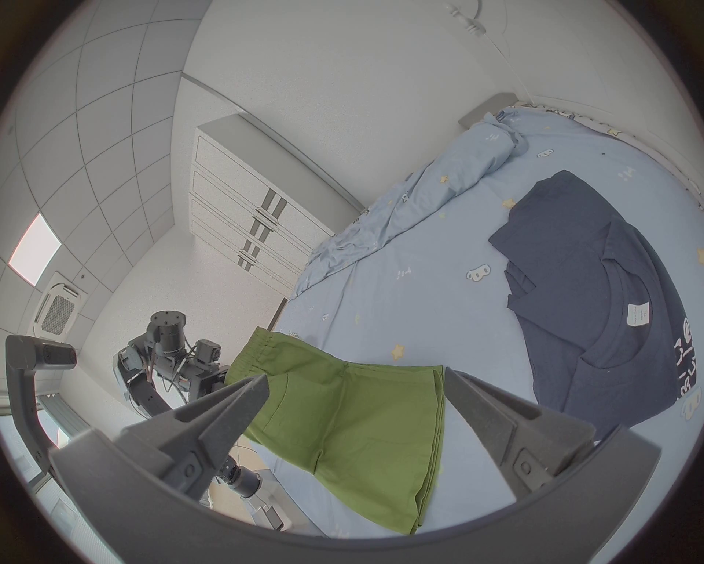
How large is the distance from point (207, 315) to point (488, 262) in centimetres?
389.4

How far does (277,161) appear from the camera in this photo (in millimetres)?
1407

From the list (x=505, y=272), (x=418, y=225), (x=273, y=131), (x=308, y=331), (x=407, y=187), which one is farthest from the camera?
(x=273, y=131)

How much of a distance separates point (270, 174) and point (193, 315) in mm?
2959

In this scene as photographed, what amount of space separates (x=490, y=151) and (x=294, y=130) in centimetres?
162.9

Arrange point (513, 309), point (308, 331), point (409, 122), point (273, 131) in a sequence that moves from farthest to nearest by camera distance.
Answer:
1. point (273, 131)
2. point (409, 122)
3. point (308, 331)
4. point (513, 309)

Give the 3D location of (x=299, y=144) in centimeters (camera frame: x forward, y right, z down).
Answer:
(147.0, -47.0, -125.8)

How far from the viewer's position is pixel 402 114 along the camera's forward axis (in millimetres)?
1087

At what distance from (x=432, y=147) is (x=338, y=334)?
151.1 centimetres

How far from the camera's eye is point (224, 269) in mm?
3197

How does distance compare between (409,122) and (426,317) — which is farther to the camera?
(409,122)

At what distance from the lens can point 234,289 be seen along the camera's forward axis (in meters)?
3.244

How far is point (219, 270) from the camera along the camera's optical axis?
3145mm

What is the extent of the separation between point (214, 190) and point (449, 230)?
1.984m

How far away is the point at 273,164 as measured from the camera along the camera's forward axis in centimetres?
137.3

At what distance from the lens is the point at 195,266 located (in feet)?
9.603

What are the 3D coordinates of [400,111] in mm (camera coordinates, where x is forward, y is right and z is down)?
(1076, 363, -1254)

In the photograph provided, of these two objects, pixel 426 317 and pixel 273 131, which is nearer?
pixel 426 317

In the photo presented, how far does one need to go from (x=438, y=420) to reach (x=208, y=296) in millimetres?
3878

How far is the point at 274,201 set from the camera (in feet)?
4.699

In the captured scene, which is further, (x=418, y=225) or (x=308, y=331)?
(x=308, y=331)

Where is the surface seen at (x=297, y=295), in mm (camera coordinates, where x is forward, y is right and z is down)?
(1415, -409, 100)

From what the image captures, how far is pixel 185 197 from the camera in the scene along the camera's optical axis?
7.579 ft
